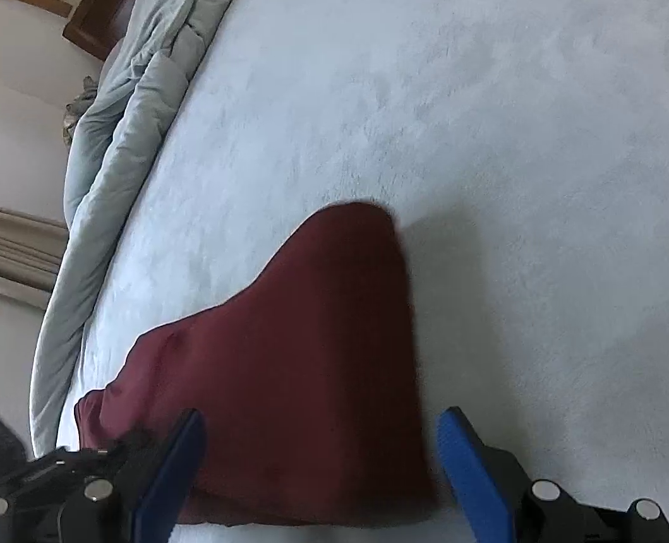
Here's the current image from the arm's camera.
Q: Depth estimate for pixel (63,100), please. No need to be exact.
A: 177 cm.
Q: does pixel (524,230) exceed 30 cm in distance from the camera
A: no
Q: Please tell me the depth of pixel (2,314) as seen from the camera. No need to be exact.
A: I'd say 120 cm.
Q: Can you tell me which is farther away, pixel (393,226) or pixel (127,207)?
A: Pixel (127,207) is more distant.
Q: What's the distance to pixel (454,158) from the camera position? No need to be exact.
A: Pixel (454,158) sits about 23 cm away.
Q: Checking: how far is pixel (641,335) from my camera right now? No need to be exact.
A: Somewhere near 12 cm.
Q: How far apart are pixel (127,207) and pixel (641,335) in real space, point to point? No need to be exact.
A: Somewhere around 103 cm.
